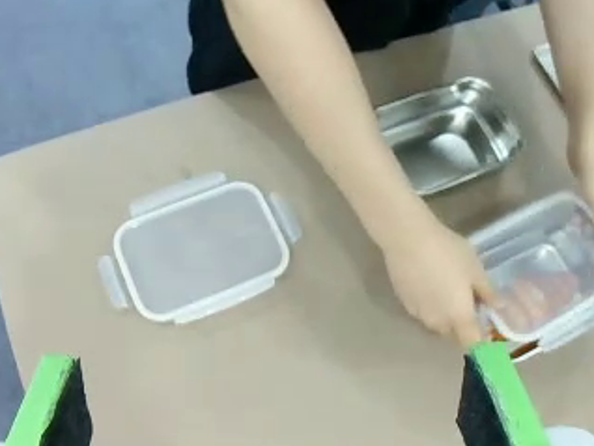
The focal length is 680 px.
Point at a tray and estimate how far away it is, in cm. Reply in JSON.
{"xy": [451, 133], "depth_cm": 88.6}
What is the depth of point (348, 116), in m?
0.63
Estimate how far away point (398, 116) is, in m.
0.85
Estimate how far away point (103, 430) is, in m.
0.68
